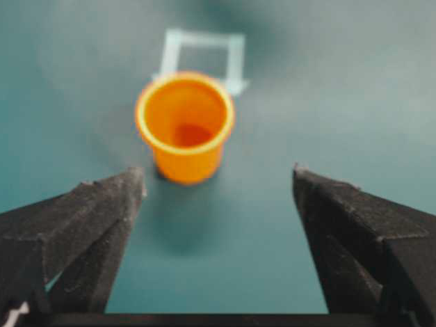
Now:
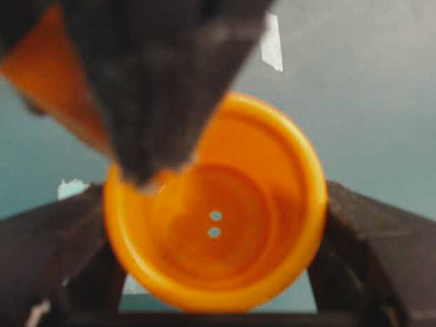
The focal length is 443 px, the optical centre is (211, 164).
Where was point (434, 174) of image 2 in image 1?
[397, 48]
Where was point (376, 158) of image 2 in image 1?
[361, 37]
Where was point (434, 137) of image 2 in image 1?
[397, 30]
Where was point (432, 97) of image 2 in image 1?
[398, 11]
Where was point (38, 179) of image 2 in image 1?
[156, 28]
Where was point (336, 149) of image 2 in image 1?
[337, 30]
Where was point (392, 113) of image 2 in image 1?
[372, 16]
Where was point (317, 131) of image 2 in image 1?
[326, 20]
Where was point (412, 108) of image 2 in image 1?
[385, 14]
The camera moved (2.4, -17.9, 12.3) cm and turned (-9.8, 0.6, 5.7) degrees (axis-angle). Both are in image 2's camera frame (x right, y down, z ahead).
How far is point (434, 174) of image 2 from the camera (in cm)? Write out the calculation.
In image 1: (397, 48)
Lens distortion: small
With the camera's turn undone = (397, 48) rotated by (9.8, -0.6, -5.7) degrees = (387, -56)
Disparity in y = -56 - 174 = -230 px
Pixels from centre = -56 - 164 = -220 px
Depth = (focal length * move down - pixels from centre * move ahead) / disparity = (443 * (-17.9) - (-220) * 12.3) / (-230) = (-7929.7 - (-2706)) / (-230) = -5223.7 / (-230) = 22.7 cm
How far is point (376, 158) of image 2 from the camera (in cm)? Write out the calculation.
In image 1: (361, 37)
Lens distortion: small
With the camera's turn undone = (361, 37) rotated by (9.8, -0.6, -5.7) degrees = (348, -65)
Disparity in y = -65 - 158 = -223 px
Pixels from centre = -65 - 164 = -229 px
Depth = (focal length * move down - pixels from centre * move ahead) / disparity = (443 * (-17.9) - (-229) * 12.3) / (-223) = (-7929.7 - (-2816.7)) / (-223) = -5113 / (-223) = 22.9 cm
